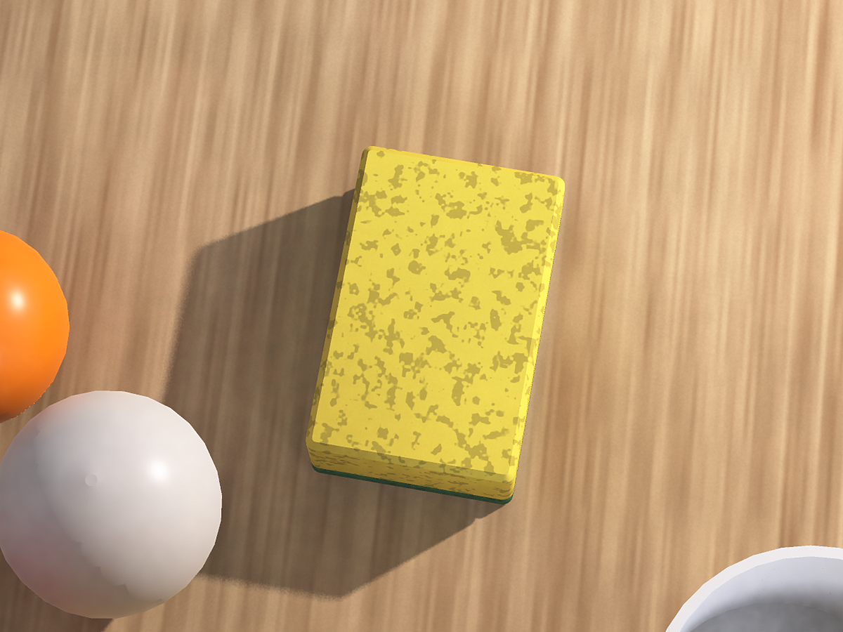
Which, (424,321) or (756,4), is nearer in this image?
(424,321)

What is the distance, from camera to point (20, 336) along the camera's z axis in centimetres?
71.6

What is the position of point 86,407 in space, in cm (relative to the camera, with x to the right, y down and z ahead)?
(-9.6, 2.6, 70.3)

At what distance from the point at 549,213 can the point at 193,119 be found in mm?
125

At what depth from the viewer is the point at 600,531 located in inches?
29.47

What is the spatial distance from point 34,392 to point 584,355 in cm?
16.9

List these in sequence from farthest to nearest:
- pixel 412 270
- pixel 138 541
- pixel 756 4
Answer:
1. pixel 756 4
2. pixel 412 270
3. pixel 138 541

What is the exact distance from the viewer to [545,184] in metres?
0.743

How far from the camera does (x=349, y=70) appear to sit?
791 mm

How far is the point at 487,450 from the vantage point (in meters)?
0.720

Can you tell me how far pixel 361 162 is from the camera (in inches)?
29.41

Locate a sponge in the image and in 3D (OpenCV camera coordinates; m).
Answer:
(435, 325), at (0.004, 0.003, 0.731)

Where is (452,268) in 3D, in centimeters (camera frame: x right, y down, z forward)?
(0.9, -1.4, 73.6)

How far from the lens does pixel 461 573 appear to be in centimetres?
74.6

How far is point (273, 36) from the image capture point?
2.607 ft

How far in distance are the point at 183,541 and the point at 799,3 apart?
0.887 ft

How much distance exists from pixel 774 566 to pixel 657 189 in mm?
153
